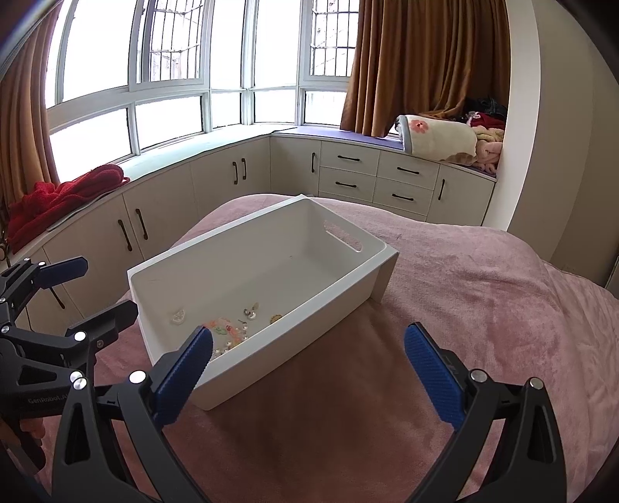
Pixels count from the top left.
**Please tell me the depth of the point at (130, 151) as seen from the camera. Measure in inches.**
42.0 in

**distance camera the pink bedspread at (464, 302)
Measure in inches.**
12.5 in

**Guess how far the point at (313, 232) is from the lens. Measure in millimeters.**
394 mm

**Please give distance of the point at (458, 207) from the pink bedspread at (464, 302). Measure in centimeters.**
115.1 cm

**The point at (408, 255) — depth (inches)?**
15.9 in

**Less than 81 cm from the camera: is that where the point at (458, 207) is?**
no

